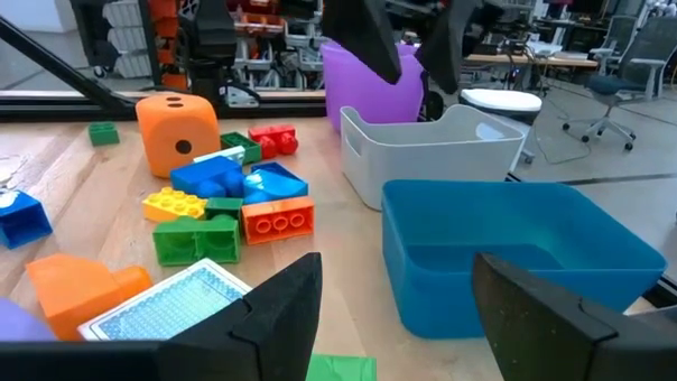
**Question:** If this photo were printed as a transparency, would the blue brick seen at [26, 225] appear on the left or right when viewed face-up? Return JSON.
**Answer:** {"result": "left"}

**Question:** If I want a cropped picture showing the orange brick seen at [280, 219] without the blue brick seen at [26, 225], should I cut from the left or right side? Return JSON.
**Answer:** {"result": "left"}

